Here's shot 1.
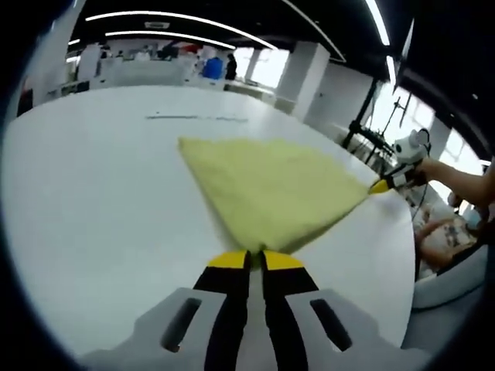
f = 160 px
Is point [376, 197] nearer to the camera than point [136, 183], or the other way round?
Point [136, 183].

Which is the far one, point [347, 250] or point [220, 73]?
Point [220, 73].

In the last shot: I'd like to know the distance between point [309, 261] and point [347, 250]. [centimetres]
6 centimetres.

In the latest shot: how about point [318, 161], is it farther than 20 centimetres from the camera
Yes.

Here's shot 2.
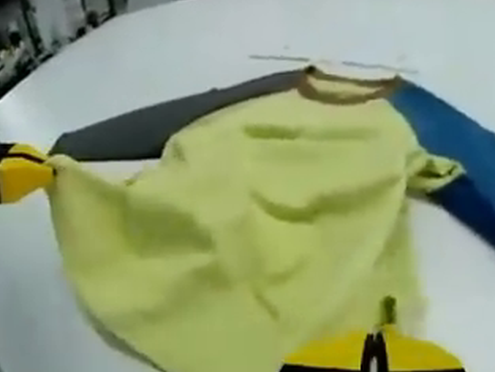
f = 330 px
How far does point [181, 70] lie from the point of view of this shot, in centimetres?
58 centimetres.

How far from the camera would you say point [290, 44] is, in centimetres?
53 centimetres.

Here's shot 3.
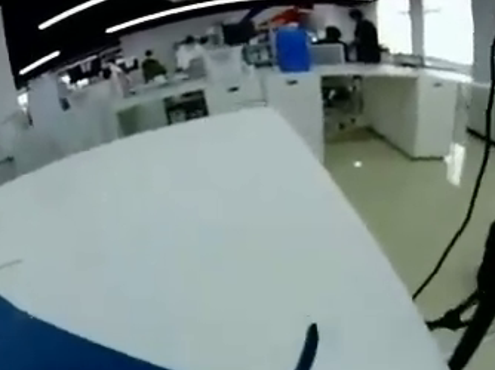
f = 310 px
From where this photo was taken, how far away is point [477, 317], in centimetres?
33 centimetres.

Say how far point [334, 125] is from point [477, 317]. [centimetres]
336 centimetres.

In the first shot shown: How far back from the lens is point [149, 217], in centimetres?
12 centimetres.

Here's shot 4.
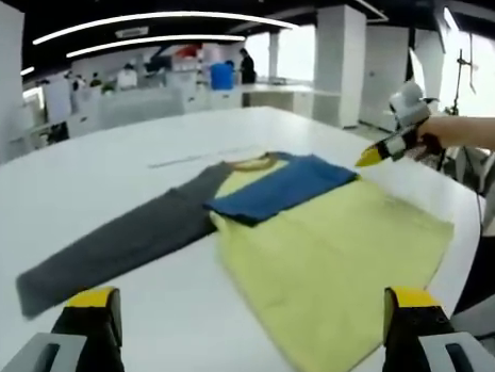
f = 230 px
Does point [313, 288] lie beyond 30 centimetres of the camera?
No.

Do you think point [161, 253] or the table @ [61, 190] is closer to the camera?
Point [161, 253].

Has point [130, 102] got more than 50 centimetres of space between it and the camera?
Yes.

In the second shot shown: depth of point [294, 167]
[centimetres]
28 centimetres.

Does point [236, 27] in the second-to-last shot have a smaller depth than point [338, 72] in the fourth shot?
No.

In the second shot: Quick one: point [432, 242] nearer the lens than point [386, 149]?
Yes.

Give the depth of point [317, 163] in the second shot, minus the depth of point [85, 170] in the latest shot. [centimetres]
-20 centimetres.

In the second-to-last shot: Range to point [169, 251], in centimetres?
33 centimetres.

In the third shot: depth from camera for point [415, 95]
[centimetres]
227 centimetres.

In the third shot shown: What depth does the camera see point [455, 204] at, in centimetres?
180 centimetres.

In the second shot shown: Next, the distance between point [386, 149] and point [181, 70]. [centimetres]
43 centimetres.

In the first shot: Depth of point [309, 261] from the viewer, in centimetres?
14 centimetres.

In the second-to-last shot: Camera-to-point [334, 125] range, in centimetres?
350 centimetres.

